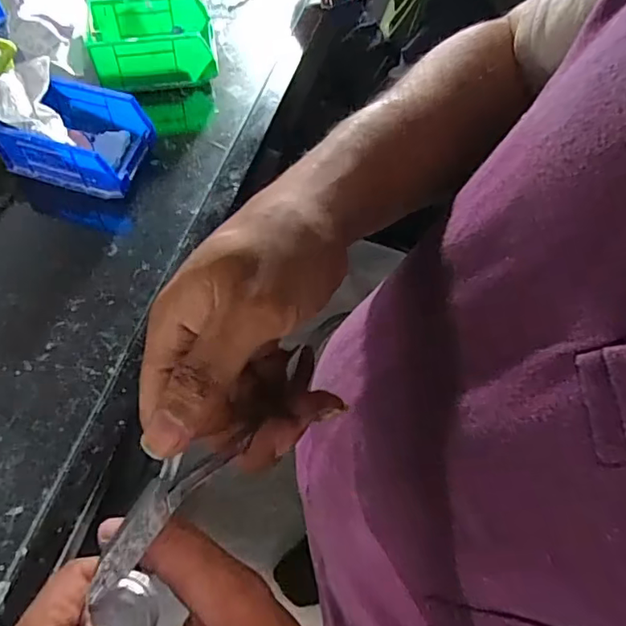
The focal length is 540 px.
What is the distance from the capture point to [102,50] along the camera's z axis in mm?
621

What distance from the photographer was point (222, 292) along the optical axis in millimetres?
204

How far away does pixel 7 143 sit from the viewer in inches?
22.23

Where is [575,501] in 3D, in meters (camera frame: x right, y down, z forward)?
(0.077, 0.054, 0.189)

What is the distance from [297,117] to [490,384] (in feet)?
2.474

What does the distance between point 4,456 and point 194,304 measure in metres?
0.408

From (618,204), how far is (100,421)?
19.05 inches

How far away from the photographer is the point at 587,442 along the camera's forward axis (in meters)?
0.184

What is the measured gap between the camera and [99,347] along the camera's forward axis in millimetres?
557

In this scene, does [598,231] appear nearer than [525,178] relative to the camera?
Yes

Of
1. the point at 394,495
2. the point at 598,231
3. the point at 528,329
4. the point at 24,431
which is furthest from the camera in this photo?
the point at 24,431

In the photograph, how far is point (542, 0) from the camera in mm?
309

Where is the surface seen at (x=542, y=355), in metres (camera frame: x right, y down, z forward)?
(0.076, 0.011, 0.202)

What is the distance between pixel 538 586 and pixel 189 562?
0.118 meters

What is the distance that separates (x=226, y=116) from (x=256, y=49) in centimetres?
16.7

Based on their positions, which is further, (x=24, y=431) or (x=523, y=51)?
(x=24, y=431)

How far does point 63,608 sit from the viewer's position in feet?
0.616

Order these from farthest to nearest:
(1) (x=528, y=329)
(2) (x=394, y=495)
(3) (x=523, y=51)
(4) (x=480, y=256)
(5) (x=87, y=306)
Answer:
1. (5) (x=87, y=306)
2. (3) (x=523, y=51)
3. (2) (x=394, y=495)
4. (4) (x=480, y=256)
5. (1) (x=528, y=329)

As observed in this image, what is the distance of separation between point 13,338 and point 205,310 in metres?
0.437

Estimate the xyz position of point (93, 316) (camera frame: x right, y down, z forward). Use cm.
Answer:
(-24.0, 0.0, 56.7)

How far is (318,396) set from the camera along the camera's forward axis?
0.254m

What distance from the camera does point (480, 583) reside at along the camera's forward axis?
236 millimetres
